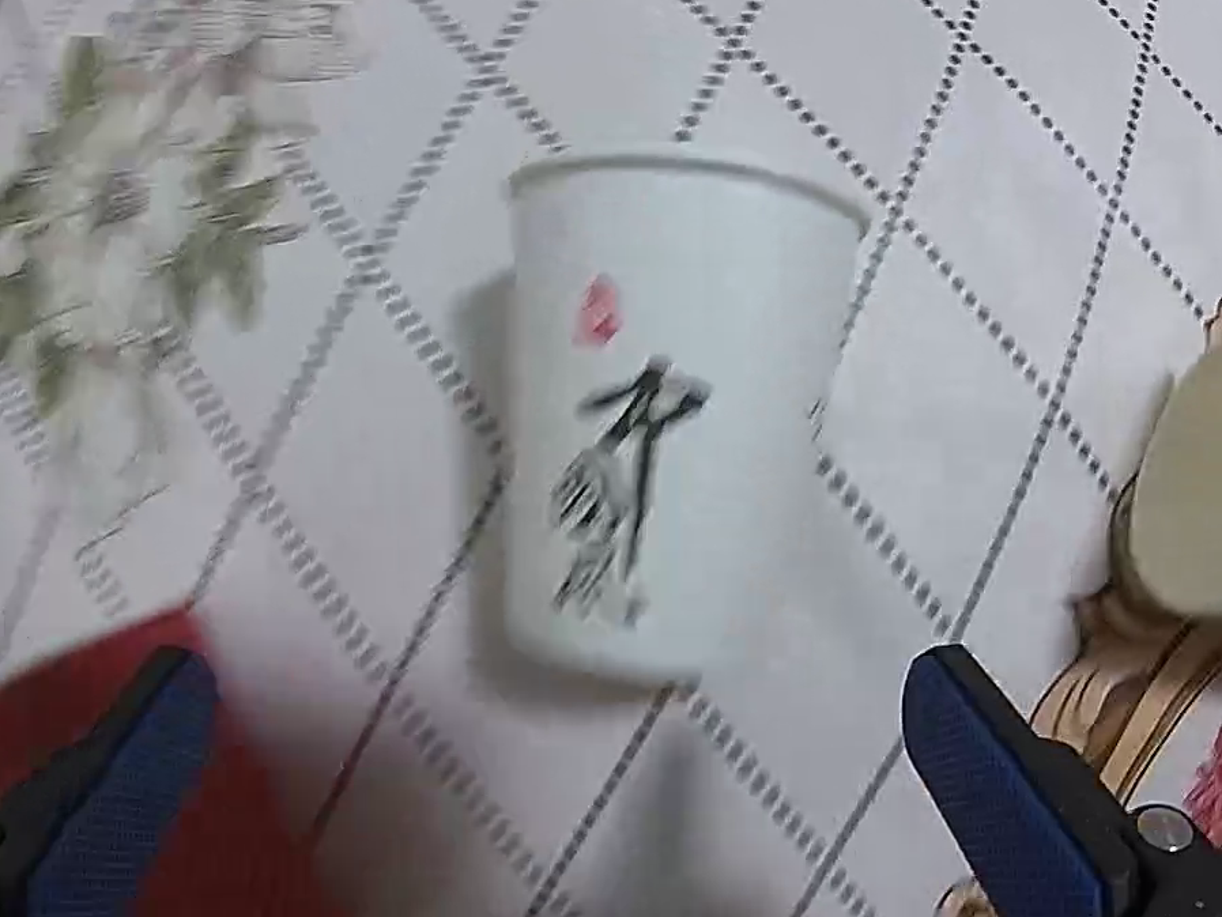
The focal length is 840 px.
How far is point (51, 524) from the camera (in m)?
0.220
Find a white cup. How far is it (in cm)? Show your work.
Position in the image: (682, 285)
Opposite edges: (682, 678), (688, 150)
Apparent span = sqrt((688 - 682)^2 + (678 - 150)^2) = 528 px
Physical span ≈ 9.8 cm
Depth = focal length * physical span / apparent span = 840 * 9.8 / 528 = 15.6 cm
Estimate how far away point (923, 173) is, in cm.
20.5
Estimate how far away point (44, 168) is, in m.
0.242
